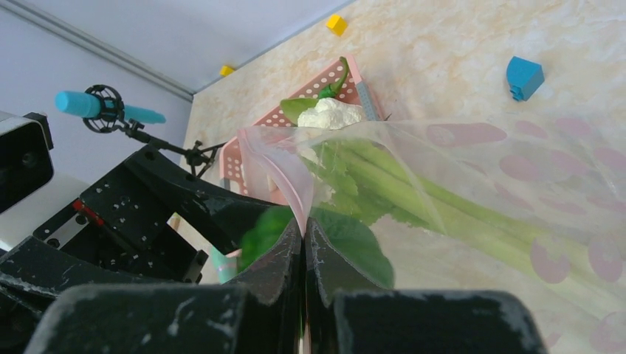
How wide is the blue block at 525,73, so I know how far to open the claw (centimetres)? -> about 3.7 cm
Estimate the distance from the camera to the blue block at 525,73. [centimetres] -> about 33.4 cm
